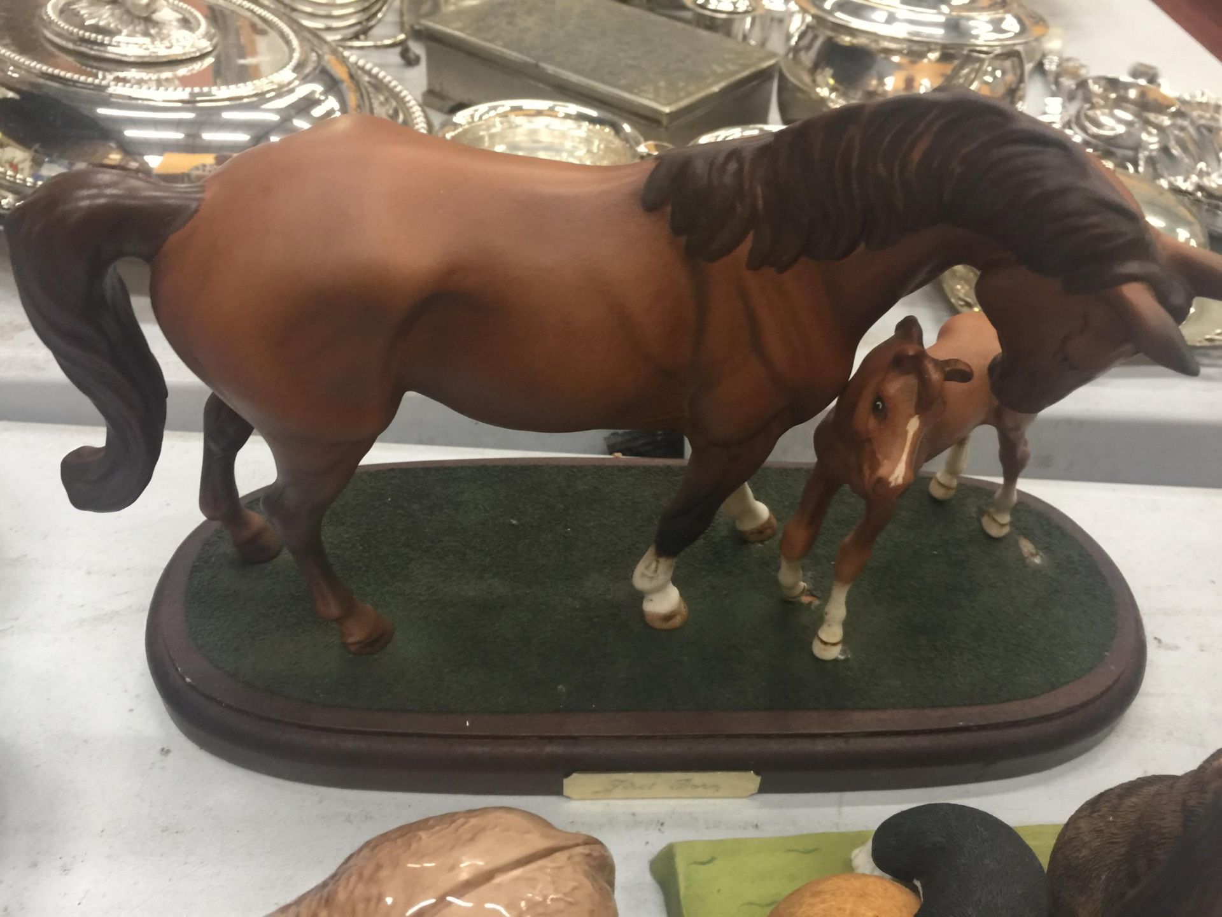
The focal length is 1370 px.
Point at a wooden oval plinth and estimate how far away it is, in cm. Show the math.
Location: (624, 686)
Edges: (147, 635), (1144, 649)
Size in the image = sqrt((1144 - 147)^2 + (649 - 635)^2) = 997 px
Real size: about 27.5 cm
Depth = focal length * real size / size in the image = 1370 * 27.5 / 997 = 37.8 cm
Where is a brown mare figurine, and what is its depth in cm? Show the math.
Location: (571, 297)
Edges: (49, 340), (1221, 263)
Size in the image = sqrt((1221 - 49)^2 + (340 - 263)^2) = 1175 px
Real size: about 26.4 cm
Depth = focal length * real size / size in the image = 1370 * 26.4 / 1175 = 30.8 cm
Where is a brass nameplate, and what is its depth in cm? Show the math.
Location: (662, 786)
Edges: (565, 786), (758, 784)
Size in the image = sqrt((758 - 565)^2 + (786 - 784)^2) = 193 px
Real size: about 5.1 cm
Depth = focal length * real size / size in the image = 1370 * 5.1 / 193 = 36.2 cm
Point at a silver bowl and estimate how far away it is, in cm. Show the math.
Location: (548, 131)
Edges: (447, 121), (657, 146)
Size in the image = sqrt((657 - 447)^2 + (146 - 121)^2) = 211 px
Real size: about 8.1 cm
Depth = focal length * real size / size in the image = 1370 * 8.1 / 211 = 52.6 cm
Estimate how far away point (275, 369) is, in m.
0.305
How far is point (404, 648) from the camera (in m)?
0.373
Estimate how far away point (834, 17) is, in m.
0.535
